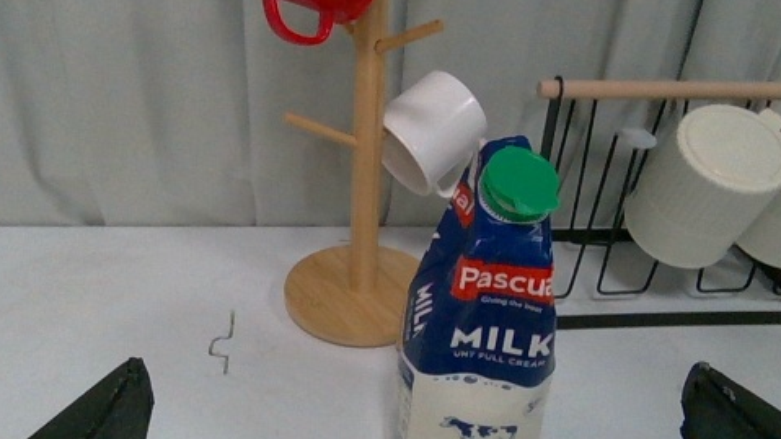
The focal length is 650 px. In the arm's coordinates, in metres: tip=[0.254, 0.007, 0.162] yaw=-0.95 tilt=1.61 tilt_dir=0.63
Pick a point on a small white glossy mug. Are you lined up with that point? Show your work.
Small white glossy mug: pixel (710, 180)
Spot straight below the gripper: below the picture
Error right in the picture ≈ 0.225 m
Error up in the picture ≈ 0.300 m
Picture right, in the arm's axes = (cos(yaw), sin(yaw)) = (cos(-0.95), sin(-0.95)) = (0.582, -0.813)
Picture up, in the arm's axes = (-sin(yaw), cos(yaw)) = (0.813, 0.582)
Move = error right × picture right + error up × picture up = 0.225 × (0.582, -0.813) + 0.300 × (0.813, 0.582) = (0.375, -0.008) m
Target = tip + move = (0.254, 0.007) + (0.375, -0.008) = (0.629, -0.001) m
Length of the move = √(0.375² + (-0.008)²) = 0.375 m
Lined up (within 0.02 m)? 0.375 ≥ 0.02, so no
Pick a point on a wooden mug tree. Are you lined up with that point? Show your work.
Wooden mug tree: pixel (348, 289)
Spot straight below the gripper: below the picture
Error right in the picture ≈ 0.001 m
Error up in the picture ≈ 0.364 m
Picture right, in the arm's axes = (cos(yaw), sin(yaw)) = (cos(-0.95), sin(-0.95)) = (0.582, -0.813)
Picture up, in the arm's axes = (-sin(yaw), cos(yaw)) = (0.813, 0.582)
Move = error right × picture right + error up × picture up = 0.001 × (0.582, -0.813) + 0.364 × (0.813, 0.582) = (0.297, 0.211) m
Target = tip + move = (0.254, 0.007) + (0.297, 0.211) = (0.551, 0.218) m
Length of the move = √(0.297² + 0.211²) = 0.364 m
Lined up (within 0.02 m)? 0.364 ≥ 0.02, so no
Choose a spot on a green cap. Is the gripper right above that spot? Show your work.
Green cap: pixel (517, 180)
Spot straight below the gripper: below the picture
Error right in the picture ≈ 0.062 m
Error up in the picture ≈ 0.164 m
Picture right, in the arm's axes = (cos(yaw), sin(yaw)) = (cos(-0.95), sin(-0.95)) = (0.582, -0.813)
Picture up, in the arm's axes = (-sin(yaw), cos(yaw)) = (0.813, 0.582)
Move = error right × picture right + error up × picture up = 0.062 × (0.582, -0.813) + 0.164 × (0.813, 0.582) = (0.169, 0.045) m
Target = tip + move = (0.254, 0.007) + (0.169, 0.045) = (0.423, 0.052) m
Length of the move = √(0.169² + 0.045²) = 0.175 m
Lined up (within 0.02 m)? 0.175 ≥ 0.02, so no
